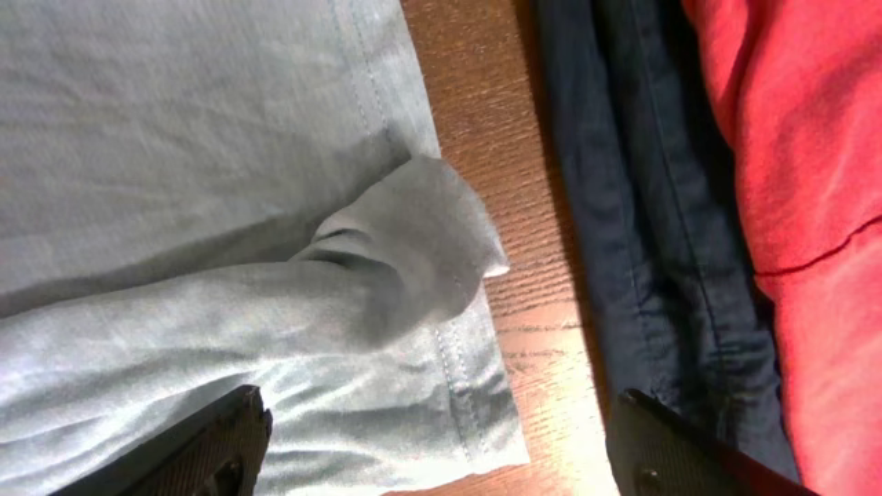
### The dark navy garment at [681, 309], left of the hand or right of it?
Right.

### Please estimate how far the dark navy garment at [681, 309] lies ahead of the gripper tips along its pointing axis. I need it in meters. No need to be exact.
0.06 m.

